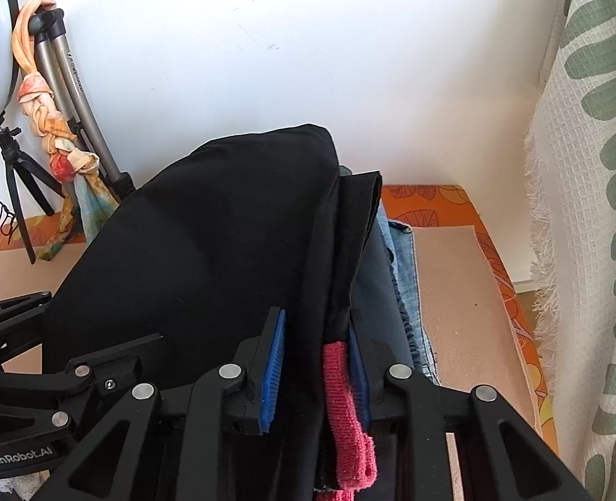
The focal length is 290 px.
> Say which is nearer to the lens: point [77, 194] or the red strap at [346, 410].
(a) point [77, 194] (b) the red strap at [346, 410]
(b)
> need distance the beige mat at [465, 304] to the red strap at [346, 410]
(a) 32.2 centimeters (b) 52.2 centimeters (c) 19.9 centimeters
(c)
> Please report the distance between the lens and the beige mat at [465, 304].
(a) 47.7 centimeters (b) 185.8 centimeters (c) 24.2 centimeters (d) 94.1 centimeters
(c)
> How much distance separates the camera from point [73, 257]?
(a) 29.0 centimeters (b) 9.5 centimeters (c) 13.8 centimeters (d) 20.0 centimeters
(a)
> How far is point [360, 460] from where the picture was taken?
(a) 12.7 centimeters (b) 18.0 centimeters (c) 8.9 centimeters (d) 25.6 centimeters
(c)
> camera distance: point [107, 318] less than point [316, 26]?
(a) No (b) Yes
(b)
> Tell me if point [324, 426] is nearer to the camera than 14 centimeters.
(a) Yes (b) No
(a)
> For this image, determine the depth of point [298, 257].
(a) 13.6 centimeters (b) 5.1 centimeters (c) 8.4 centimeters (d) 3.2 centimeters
(a)
